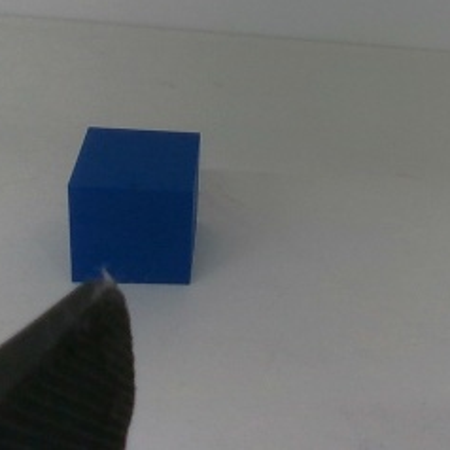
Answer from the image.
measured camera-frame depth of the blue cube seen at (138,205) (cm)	36
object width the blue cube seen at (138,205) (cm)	5
